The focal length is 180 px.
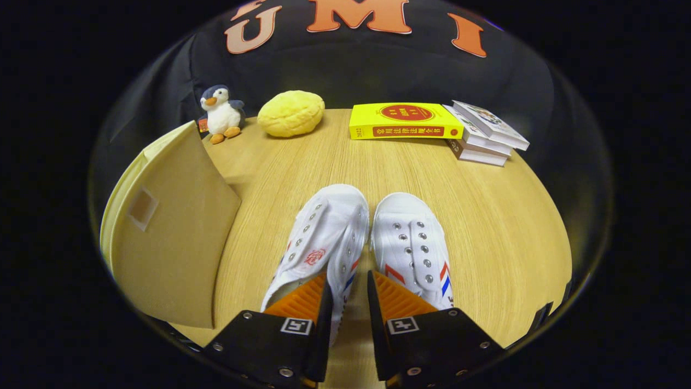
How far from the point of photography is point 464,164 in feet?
1.093

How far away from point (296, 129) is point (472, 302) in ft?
1.631

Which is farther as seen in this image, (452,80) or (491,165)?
(452,80)

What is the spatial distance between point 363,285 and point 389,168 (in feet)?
0.764

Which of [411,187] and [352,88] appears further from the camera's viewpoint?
[352,88]

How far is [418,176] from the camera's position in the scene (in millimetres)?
305

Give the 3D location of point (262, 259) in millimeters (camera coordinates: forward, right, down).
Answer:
(207, -112, 99)

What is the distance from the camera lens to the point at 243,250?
0.216 meters

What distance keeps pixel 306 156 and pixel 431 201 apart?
0.258m

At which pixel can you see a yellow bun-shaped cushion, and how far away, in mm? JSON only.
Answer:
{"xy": [291, 113], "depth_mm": 351}

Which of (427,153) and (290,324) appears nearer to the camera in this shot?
(290,324)

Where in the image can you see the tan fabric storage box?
[168, 238]

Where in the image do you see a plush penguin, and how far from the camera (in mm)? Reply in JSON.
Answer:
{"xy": [220, 113], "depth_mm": 395}

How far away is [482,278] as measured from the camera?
0.167 metres

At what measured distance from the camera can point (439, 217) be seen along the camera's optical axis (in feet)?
0.803

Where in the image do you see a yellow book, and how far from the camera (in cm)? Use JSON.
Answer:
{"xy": [404, 121], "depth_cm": 35.3}

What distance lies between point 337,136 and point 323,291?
384 millimetres

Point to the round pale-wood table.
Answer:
(507, 227)

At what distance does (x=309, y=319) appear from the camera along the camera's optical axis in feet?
0.246

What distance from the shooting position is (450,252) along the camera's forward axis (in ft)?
0.668

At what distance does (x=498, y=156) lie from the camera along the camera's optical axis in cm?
32.1

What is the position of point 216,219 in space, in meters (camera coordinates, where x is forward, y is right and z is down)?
(0.207, -0.185, 0.039)
